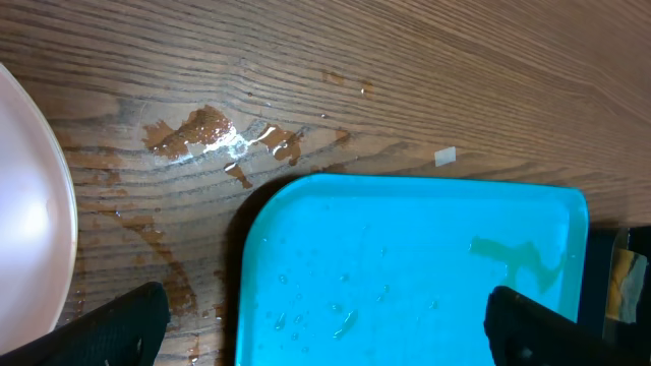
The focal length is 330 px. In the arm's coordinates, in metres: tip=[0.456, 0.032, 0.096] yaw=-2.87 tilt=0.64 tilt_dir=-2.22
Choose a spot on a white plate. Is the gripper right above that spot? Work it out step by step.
White plate: at (31, 219)
Spot straight below the gripper: (228, 229)
Offset right in the picture ≈ -0.083 m
Offset up in the picture ≈ 0.015 m
Picture right, in the arm's axes = (cos(yaw), sin(yaw)) = (cos(-2.87), sin(-2.87)) = (-0.963, -0.268)
Picture up, in the arm's axes = (-sin(yaw), cos(yaw)) = (0.268, -0.963)
Move = offset right · picture right + offset up · picture up = -0.083 · (-0.963, -0.268) + 0.015 · (0.268, -0.963) = (0.084, 0.008) m
Target = tip + move = (0.456, 0.032) + (0.084, 0.008) = (0.540, 0.040) m
Distance to move = √(0.084² + 0.008²) = 0.084 m
Lined up (within 0.02 m)? 0.084 ≥ 0.02, so no
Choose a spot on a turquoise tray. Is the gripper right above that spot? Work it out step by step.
Turquoise tray: at (407, 264)
Spot straight below the gripper: (228, 229)
Offset right in the picture ≈ 0.137 m
Offset up in the picture ≈ -0.042 m
Picture right, in the arm's axes = (cos(yaw), sin(yaw)) = (cos(-2.87), sin(-2.87)) = (-0.963, -0.268)
Picture up, in the arm's axes = (-sin(yaw), cos(yaw)) = (0.268, -0.963)
Move = offset right · picture right + offset up · picture up = 0.137 · (-0.963, -0.268) + (-0.042) · (0.268, -0.963) = (-0.143, 0.004) m
Target = tip + move = (0.456, 0.032) + (-0.143, 0.004) = (0.313, 0.036) m
Distance to move = √((-0.143)² + 0.004²) = 0.143 m
Lined up (within 0.02 m)? 0.143 ≥ 0.02, so no
